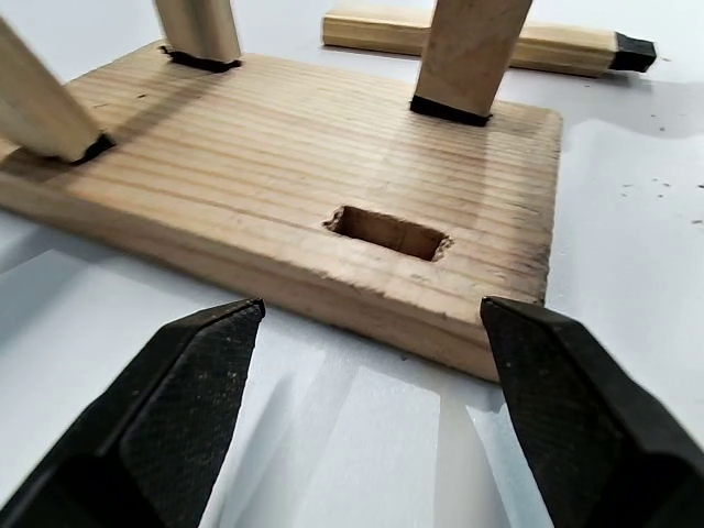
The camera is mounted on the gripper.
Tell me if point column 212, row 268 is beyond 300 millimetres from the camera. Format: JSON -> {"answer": false}
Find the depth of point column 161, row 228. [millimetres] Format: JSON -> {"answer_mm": 122}
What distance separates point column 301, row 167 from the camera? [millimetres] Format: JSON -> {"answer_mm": 142}
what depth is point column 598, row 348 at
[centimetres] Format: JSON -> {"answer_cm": 6.2}
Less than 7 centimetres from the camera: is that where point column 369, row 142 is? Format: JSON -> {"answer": false}
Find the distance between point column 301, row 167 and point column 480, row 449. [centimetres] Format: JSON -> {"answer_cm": 12.4}
